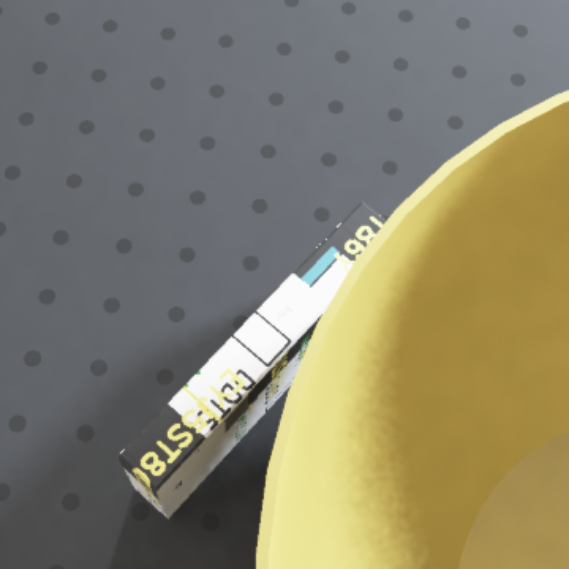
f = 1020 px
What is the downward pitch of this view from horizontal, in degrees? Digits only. 68
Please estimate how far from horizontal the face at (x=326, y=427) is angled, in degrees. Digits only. 71
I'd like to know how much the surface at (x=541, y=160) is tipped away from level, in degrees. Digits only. 85
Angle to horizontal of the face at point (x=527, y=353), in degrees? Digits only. 48
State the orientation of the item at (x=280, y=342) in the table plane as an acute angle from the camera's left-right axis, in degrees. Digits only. 49
